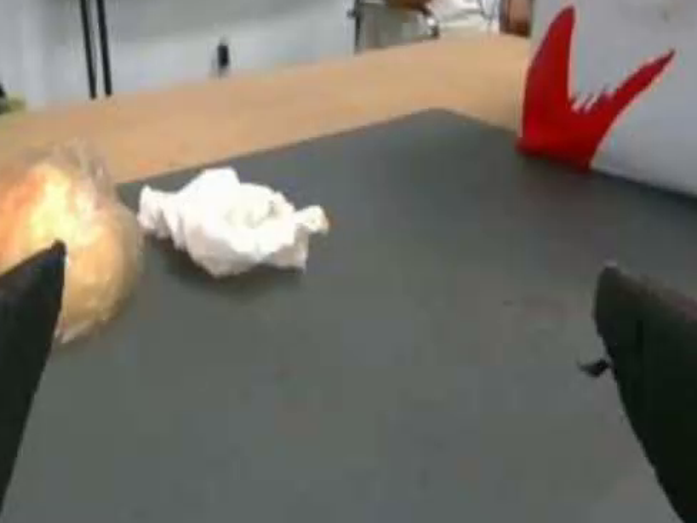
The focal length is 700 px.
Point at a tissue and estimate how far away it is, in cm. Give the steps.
Position in the image: (229, 223)
Endpoints: (208, 272), (247, 183)
Apparent size = √((247 − 208)² + (272 − 183)²) = 97 px
Real size ≈ 5.5 cm
Depth = focal length × real size / apparent size = 700 × 5.5 / 97 = 39.7 cm
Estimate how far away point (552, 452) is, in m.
0.26
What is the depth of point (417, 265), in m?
0.39
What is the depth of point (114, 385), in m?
0.30
